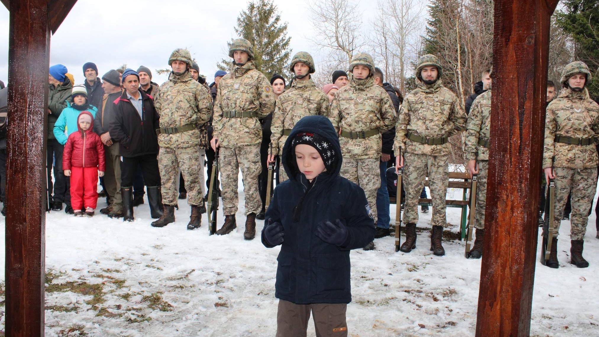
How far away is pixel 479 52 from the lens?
66.8 ft

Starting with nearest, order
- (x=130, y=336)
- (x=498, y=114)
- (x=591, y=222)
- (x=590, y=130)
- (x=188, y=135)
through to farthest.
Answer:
(x=498, y=114) → (x=130, y=336) → (x=590, y=130) → (x=188, y=135) → (x=591, y=222)

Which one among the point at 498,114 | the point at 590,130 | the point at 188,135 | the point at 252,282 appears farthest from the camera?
the point at 188,135

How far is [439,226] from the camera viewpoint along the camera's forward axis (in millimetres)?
5504

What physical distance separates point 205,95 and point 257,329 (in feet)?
12.9

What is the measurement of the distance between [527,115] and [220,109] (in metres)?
4.66

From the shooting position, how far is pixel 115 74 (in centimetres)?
731

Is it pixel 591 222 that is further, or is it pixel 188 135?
pixel 591 222

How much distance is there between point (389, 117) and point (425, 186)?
15.6 feet

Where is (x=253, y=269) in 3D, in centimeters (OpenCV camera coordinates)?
(-47, 104, 464)

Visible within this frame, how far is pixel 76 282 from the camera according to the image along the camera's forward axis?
4211mm

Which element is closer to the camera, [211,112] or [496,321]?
[496,321]

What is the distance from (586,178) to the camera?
5.20 m

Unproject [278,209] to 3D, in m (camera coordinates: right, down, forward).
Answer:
(-0.12, 0.23, 2.60)

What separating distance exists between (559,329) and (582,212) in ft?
7.54

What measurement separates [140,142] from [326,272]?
204 inches

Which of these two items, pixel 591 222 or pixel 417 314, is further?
pixel 591 222

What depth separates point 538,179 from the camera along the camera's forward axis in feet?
7.14

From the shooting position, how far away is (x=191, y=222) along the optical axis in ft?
20.8

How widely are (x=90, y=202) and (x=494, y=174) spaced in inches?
243

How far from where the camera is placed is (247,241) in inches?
225

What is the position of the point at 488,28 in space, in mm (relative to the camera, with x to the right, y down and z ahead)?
(8887, -6568, 21328)

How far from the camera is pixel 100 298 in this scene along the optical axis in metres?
3.85
